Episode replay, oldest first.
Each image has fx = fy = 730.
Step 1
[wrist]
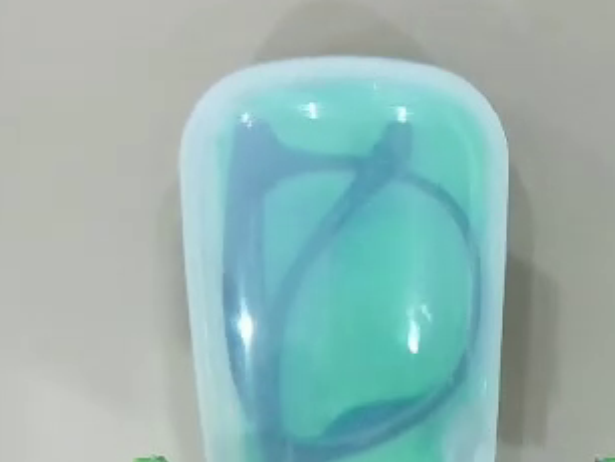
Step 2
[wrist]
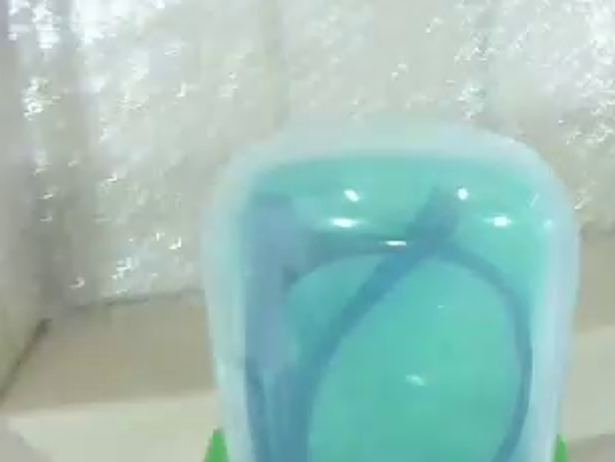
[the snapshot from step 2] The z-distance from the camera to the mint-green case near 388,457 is 115 mm.
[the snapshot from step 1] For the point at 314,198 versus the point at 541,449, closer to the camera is the point at 314,198.
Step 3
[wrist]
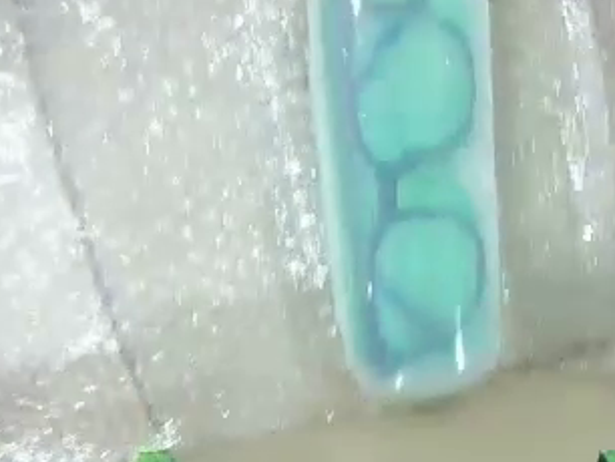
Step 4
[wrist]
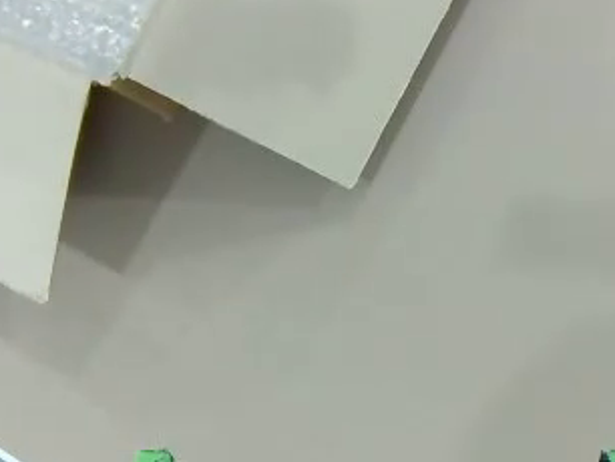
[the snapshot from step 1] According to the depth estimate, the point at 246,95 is 136 mm from the camera.
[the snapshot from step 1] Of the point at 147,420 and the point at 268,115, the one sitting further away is the point at 147,420.
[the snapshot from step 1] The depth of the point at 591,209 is 148 mm.
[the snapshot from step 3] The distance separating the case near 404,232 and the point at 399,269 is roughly 14 mm.
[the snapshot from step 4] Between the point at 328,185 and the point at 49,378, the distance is 197 mm.
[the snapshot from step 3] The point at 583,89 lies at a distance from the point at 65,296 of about 214 mm.
